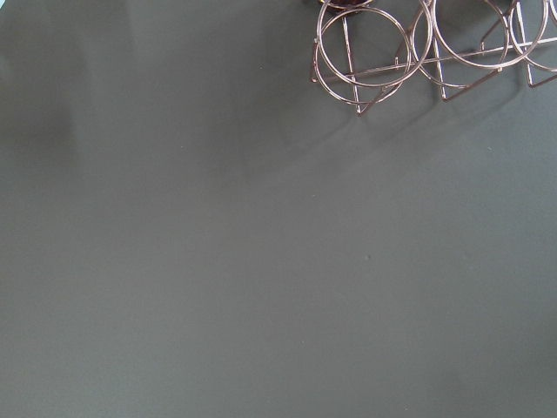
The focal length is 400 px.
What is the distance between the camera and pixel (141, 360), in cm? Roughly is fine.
Roughly 45 cm.
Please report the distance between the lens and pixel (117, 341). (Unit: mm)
Depth: 447 mm.
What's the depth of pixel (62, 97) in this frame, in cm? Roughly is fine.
The camera is 44 cm from pixel (62, 97).
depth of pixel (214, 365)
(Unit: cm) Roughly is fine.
Close to 44 cm.
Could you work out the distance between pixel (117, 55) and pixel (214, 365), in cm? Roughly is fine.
It's about 35 cm.
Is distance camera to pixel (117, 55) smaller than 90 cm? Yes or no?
yes
